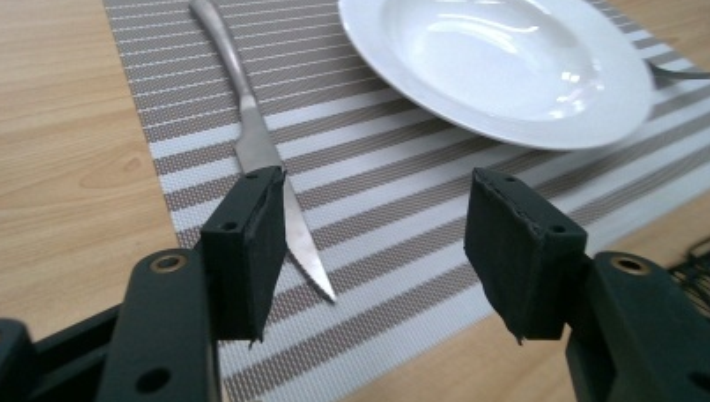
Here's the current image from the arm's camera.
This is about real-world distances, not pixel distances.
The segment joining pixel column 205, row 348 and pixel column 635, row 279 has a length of 73 mm.
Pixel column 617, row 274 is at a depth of 69 mm.
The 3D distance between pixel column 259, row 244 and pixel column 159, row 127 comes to 155 mm.
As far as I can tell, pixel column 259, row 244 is 83 mm from the camera.
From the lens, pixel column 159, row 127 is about 204 mm away.
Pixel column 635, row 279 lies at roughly 67 mm from the camera.
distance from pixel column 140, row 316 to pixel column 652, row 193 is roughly 286 mm
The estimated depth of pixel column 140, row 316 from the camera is 60 mm.
